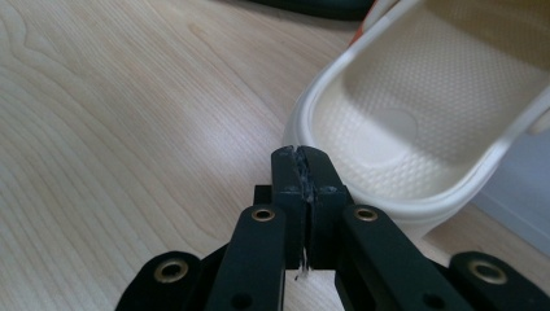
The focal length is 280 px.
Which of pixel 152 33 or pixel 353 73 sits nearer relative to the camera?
pixel 353 73

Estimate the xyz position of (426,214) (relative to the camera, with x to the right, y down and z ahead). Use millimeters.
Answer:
(49, 19, 90)

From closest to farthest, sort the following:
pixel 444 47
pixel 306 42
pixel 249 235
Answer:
pixel 249 235 < pixel 444 47 < pixel 306 42

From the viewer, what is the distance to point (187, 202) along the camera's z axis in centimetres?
16.0

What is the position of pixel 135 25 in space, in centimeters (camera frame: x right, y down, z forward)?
(-11.4, -10.7, 23.0)

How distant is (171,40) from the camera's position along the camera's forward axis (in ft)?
0.728

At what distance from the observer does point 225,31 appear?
0.745 feet

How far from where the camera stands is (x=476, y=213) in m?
0.158

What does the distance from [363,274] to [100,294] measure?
137mm

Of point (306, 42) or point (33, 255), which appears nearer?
point (33, 255)

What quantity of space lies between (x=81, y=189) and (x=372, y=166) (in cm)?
16.1

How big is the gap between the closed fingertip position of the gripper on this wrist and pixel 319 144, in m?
0.015

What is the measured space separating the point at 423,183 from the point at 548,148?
5.10 inches

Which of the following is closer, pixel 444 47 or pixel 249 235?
pixel 249 235

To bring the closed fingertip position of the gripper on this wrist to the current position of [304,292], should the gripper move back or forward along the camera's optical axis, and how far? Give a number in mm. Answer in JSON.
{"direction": "forward", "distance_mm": 26}

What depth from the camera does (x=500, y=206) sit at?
0.152 meters

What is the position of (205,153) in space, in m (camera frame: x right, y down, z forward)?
(-0.043, -0.001, 0.175)

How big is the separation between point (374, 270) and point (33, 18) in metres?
0.315

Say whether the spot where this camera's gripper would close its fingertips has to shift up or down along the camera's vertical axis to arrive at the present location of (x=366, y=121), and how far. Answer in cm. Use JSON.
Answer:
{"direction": "up", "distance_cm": 2.2}

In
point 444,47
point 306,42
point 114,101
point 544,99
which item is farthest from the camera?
point 306,42

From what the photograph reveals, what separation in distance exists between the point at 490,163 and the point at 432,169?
0.057 ft

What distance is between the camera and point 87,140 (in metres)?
0.179

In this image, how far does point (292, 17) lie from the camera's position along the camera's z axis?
23.6cm

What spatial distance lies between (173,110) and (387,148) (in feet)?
0.459

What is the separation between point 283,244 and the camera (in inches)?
2.45

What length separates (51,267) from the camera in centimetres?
14.3

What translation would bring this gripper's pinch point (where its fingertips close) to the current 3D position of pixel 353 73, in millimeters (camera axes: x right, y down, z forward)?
(31, -47, 28)
